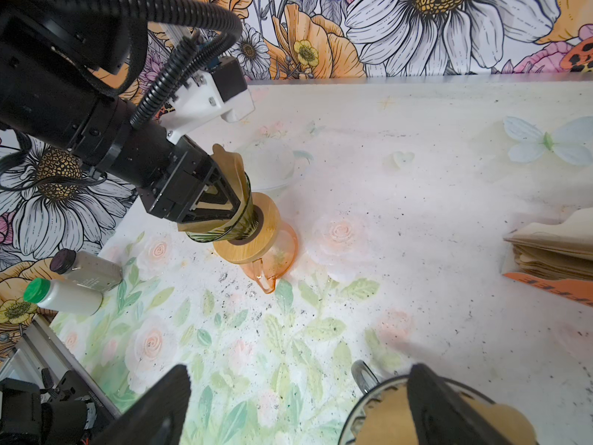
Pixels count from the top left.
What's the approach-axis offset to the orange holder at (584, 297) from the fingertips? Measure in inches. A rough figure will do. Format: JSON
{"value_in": 5}
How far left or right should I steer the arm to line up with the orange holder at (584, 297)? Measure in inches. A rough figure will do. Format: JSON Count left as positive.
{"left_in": -11}
